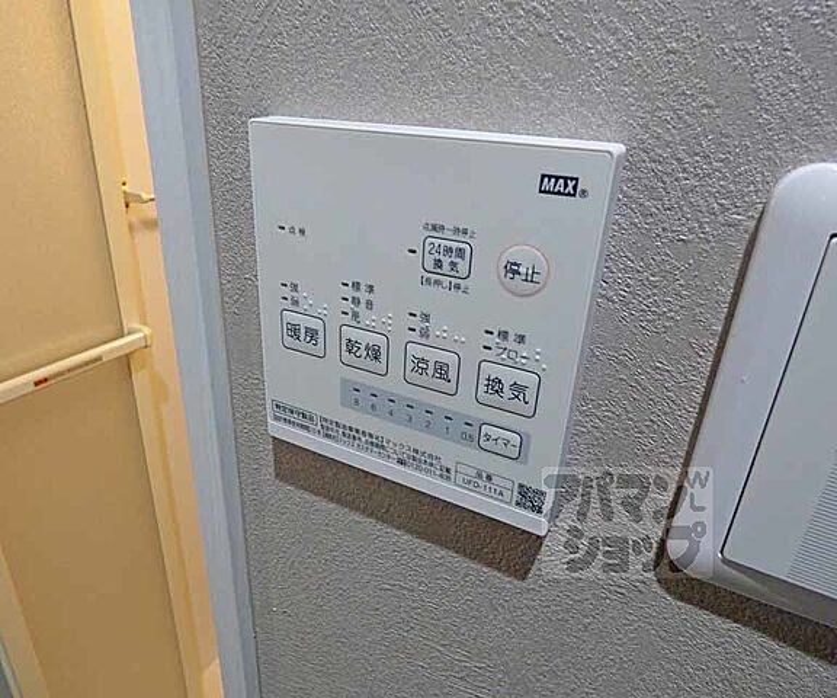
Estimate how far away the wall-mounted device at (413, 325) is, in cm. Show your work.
Edges: (506, 133), (508, 525)
True size ≈ 13.4 cm
Size in the image = √((508 − 506)² + (525 − 133)²) = 392 px
Focal length ≈ 500 px
Depth = focal length × true size / size in the image = 500 × 13.4 / 392 = 17.1 cm
